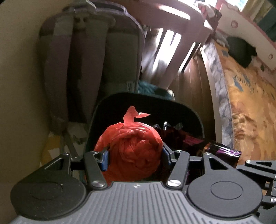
(1) Which has the larger distance to the camera, the pale plastic chair at [190, 28] or the dark bin at [188, 106]?
Solution: The pale plastic chair.
(2) i need the depth for the knotted red plastic bag at [134, 148]
Solution: ~11.9cm.
(3) The purple-and-grey backpack at [96, 56] is how far from the camera?
Solution: ~27.2cm.
(4) What's the distance to point [140, 17] from the camera position?
Solution: ~42.5cm.
(5) For this image, determine the depth of point [53, 19].
Solution: ~20.0cm.
(6) Point [143, 69] and point [113, 158]: which one is nearer to the camera?
Solution: Point [113, 158].
(7) Is point [233, 80] more in the foreground than point [229, 38]?
Solution: Yes.
(8) please estimate depth for point [163, 85]
Solution: ~75.2cm.
